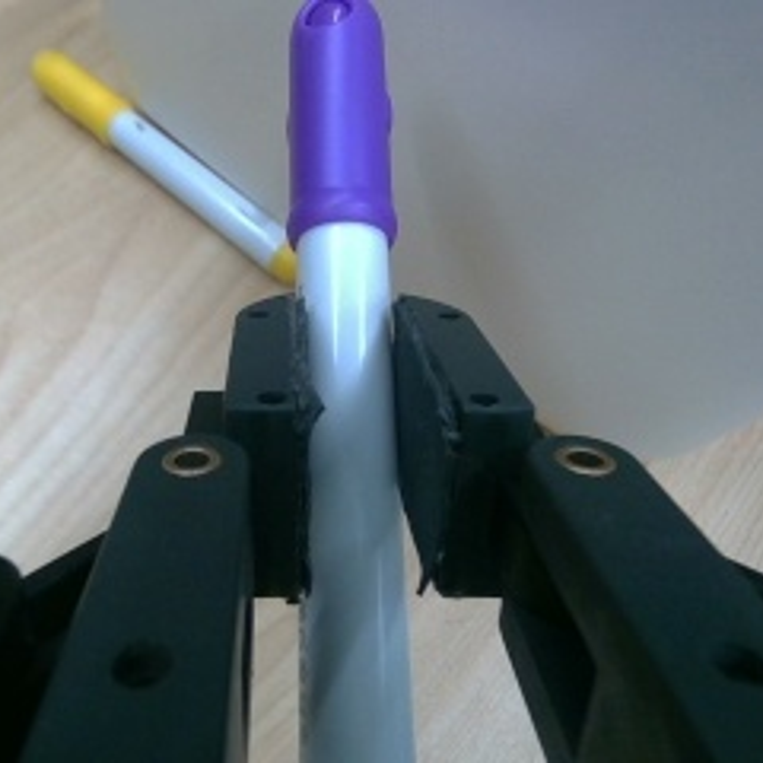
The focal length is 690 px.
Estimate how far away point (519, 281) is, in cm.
17.0
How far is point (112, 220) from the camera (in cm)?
24.4
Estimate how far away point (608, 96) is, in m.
0.12
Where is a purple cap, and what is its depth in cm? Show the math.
Location: (341, 119)
Opposite edges: (290, 122), (389, 122)
Size in pixels = 389 - 290 = 99 px
Actual size: about 1.8 cm
Depth = focal length * actual size / size in pixels = 690 * 1.8 / 99 = 12.5 cm
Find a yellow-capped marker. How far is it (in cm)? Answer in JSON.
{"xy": [93, 103], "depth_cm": 24.9}
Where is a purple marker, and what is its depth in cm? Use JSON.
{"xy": [341, 227], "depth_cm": 11.6}
